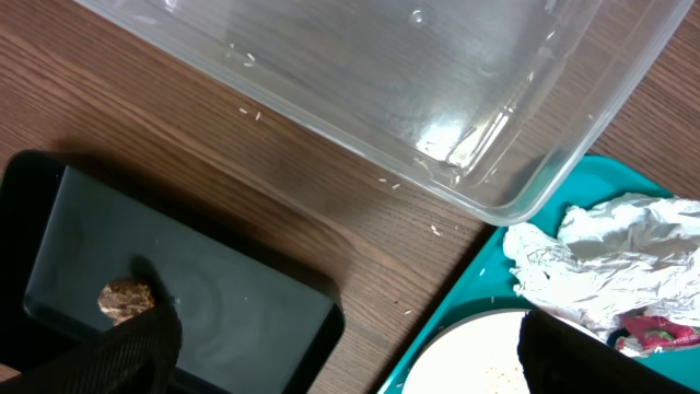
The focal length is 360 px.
The teal tray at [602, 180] lies to the gripper's right.
The depth of the teal tray is 10.4 in.
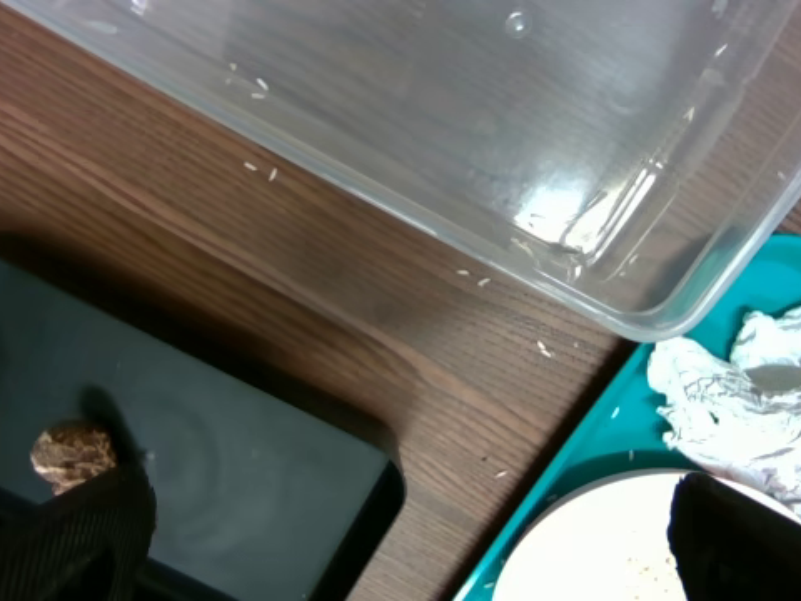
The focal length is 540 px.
The teal tray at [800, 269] lies to the gripper's right.
The depth of the teal tray is 10.4 in.
